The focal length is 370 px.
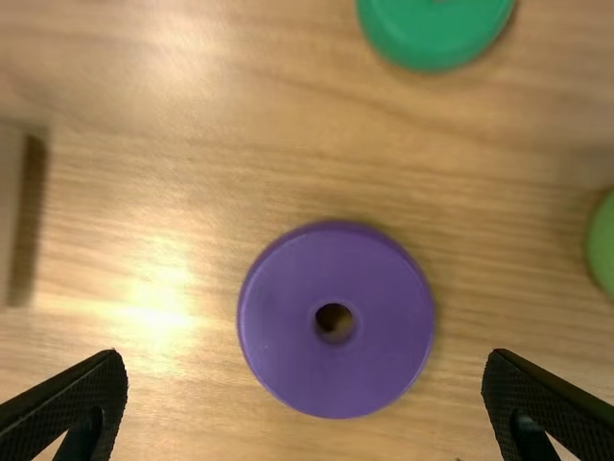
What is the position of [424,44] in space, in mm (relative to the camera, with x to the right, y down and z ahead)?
(45, -68, 134)

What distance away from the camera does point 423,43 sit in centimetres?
13.4

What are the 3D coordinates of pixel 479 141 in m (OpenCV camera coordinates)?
(0.073, -0.037, 0.152)

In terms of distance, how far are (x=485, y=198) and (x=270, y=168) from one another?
0.297ft

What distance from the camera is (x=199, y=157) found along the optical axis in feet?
0.532

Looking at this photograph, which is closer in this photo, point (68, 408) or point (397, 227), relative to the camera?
point (68, 408)

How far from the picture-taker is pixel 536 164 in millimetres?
150

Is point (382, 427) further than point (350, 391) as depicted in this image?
Yes

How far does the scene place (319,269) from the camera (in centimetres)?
14.0

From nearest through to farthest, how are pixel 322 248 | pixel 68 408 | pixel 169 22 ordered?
pixel 68 408 → pixel 322 248 → pixel 169 22

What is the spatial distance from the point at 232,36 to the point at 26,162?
11.1 centimetres

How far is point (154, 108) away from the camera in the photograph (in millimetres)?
163

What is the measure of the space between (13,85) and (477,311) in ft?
0.749

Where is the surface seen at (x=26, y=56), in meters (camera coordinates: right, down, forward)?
(-0.124, -0.080, 0.167)

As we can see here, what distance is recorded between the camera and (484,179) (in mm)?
152

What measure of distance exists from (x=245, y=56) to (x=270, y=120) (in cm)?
3.0

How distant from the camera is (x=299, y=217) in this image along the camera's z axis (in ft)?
0.524

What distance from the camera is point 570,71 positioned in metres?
0.147

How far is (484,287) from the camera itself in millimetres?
154

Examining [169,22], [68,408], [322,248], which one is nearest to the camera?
[68,408]

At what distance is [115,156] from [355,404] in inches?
5.74

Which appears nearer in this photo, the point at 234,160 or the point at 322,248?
the point at 322,248

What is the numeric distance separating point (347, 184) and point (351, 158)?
11 millimetres
